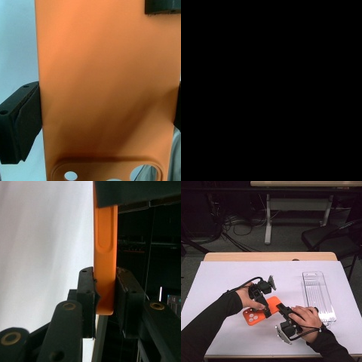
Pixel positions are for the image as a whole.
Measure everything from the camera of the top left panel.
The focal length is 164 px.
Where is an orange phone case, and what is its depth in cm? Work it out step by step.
Location: (107, 75)
Opposite edges: (40, 90), (177, 90)
Span in the image = 177 - 40 = 137 px
True span ≈ 6.9 cm
Depth = focal length · true span / span in the image = 164 · 6.9 / 137 = 8.3 cm
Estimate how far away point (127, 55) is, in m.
0.077
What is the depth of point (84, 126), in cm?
8.5
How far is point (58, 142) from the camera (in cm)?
8.7
